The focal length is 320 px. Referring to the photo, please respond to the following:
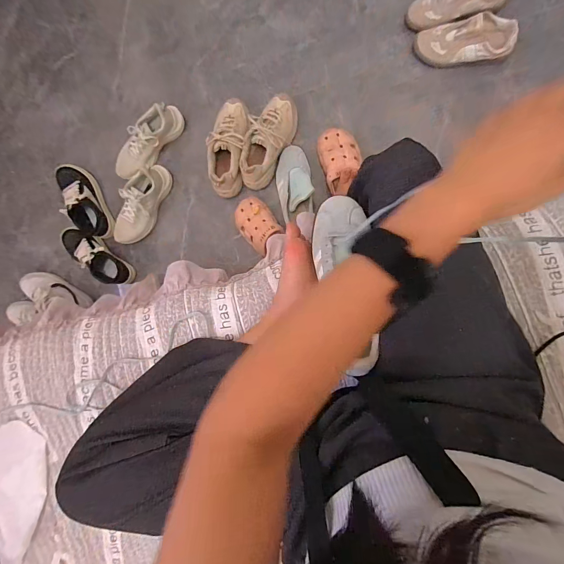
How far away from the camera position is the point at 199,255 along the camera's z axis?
0.99 m

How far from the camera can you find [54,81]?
98.6cm

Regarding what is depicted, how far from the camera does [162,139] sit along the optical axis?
35.81 inches

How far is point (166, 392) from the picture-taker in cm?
43.3

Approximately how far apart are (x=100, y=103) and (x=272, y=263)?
849 mm

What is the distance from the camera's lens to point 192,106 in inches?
36.65

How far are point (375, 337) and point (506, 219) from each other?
10.76 inches

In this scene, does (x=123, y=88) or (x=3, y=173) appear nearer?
(x=123, y=88)

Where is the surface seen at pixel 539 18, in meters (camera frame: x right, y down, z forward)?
(0.655, -0.672, 0.806)

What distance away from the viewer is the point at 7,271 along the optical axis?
1.10 metres

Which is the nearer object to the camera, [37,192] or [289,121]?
[289,121]

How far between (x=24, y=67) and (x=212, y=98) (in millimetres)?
627

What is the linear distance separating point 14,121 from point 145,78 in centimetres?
46.5

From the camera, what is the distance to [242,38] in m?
0.90

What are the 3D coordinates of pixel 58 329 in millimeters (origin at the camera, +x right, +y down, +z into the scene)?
(-407, 87, 576)

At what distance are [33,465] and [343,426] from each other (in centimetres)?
52.9

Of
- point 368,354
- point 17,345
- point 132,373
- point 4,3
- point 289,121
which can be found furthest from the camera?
point 4,3

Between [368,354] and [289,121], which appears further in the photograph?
[289,121]

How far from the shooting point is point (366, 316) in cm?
20.9

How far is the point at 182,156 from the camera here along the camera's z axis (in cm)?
95.4

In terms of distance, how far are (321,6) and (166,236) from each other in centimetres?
79.6

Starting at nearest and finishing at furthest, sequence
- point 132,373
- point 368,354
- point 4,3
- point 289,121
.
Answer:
point 368,354
point 132,373
point 289,121
point 4,3

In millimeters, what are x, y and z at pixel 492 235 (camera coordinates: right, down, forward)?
(312, -70, 470)
